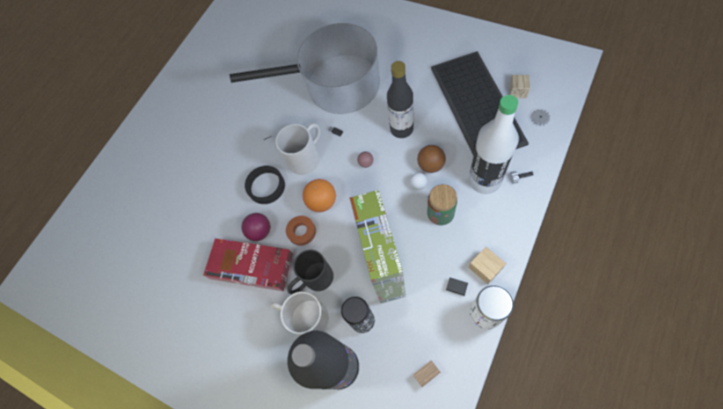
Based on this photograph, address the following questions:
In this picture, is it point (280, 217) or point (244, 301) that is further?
point (280, 217)

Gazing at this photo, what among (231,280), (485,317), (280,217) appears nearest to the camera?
(485,317)

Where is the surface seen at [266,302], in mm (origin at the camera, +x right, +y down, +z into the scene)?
(-210, 217, 982)

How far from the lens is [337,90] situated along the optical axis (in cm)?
105.8

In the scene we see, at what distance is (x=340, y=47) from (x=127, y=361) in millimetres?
923

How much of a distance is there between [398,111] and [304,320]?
1.661 ft

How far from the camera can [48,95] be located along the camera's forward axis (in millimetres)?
2375

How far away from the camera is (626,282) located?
1.662m

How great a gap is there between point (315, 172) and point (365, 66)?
0.338 metres

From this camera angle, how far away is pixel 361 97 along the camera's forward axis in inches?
43.76

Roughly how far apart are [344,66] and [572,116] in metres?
0.596

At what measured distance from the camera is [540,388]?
1558 mm

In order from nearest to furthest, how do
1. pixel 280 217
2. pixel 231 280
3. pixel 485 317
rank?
pixel 485 317, pixel 231 280, pixel 280 217

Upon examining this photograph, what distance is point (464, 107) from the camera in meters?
1.098

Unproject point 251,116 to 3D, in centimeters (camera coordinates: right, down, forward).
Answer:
(-29.6, -23.5, 118.5)

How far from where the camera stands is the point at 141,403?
849 mm

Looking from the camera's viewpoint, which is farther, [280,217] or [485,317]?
[280,217]

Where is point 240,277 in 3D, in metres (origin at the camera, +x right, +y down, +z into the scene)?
(-0.266, 0.161, 0.973)

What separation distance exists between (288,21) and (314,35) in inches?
8.88

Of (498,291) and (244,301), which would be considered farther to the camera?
(244,301)

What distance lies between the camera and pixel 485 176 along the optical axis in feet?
3.092

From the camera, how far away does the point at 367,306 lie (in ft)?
2.694

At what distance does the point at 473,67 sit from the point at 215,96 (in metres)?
0.699
